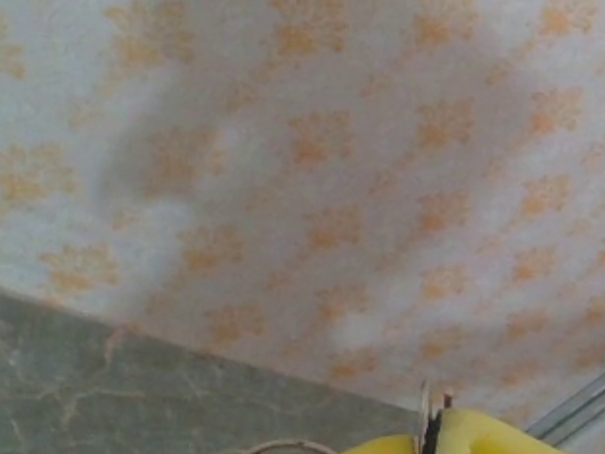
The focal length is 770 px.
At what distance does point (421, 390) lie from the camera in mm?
831

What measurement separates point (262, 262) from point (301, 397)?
16.5cm

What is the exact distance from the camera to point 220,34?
0.479 metres

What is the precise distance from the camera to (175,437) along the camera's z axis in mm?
595

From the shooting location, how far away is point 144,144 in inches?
20.67

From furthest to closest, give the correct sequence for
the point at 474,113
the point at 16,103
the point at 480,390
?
the point at 480,390 → the point at 474,113 → the point at 16,103

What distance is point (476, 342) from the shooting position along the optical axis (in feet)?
2.601

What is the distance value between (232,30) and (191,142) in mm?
89

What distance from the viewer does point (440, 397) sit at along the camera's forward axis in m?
0.843

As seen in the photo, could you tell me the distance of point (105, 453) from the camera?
0.545m

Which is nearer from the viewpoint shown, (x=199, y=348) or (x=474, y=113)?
(x=474, y=113)

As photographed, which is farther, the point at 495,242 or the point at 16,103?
the point at 495,242

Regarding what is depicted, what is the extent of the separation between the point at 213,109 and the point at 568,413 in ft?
2.116

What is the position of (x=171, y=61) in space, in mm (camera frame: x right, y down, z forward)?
(-79, -102, 486)

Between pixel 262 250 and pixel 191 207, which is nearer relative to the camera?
pixel 191 207

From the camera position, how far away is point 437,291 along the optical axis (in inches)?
28.17

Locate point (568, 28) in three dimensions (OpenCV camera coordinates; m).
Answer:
(0.193, -0.144, 0.532)

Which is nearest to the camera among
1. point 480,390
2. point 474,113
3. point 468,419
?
point 468,419

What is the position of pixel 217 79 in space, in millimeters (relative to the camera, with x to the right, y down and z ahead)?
(-53, -95, 502)

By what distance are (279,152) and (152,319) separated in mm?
186

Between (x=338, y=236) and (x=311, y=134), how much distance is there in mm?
111

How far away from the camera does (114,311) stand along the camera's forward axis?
62.9 cm

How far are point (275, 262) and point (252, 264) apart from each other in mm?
19
